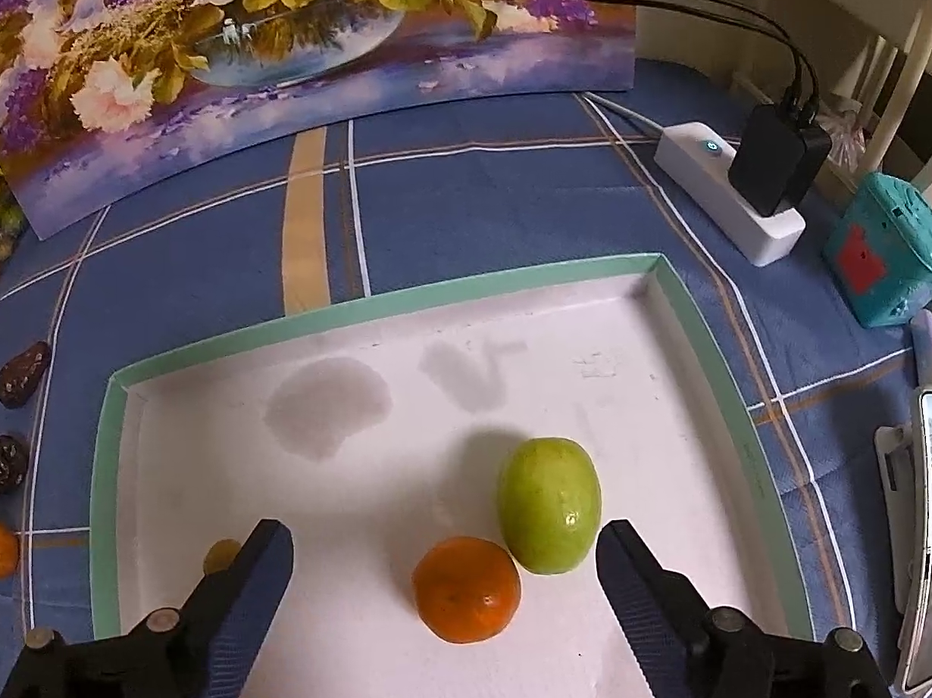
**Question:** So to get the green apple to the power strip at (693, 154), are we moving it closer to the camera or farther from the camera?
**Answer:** farther

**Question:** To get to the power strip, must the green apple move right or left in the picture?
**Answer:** right

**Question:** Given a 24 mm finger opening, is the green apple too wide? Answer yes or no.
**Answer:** yes

